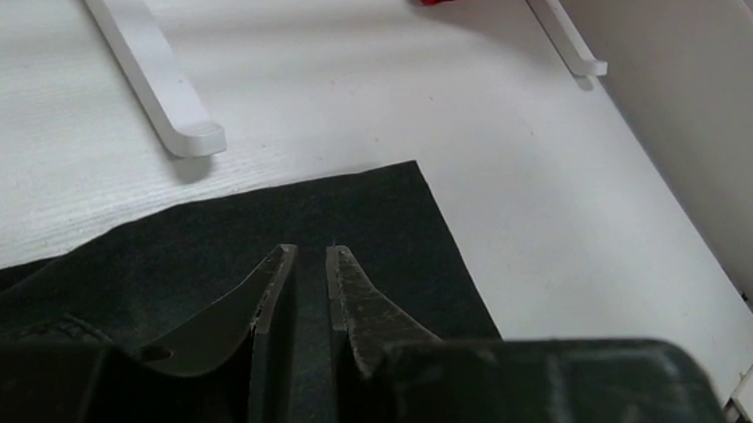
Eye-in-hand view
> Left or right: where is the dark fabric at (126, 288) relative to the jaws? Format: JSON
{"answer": "left"}
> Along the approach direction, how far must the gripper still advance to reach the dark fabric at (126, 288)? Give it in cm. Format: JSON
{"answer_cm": 3.5}
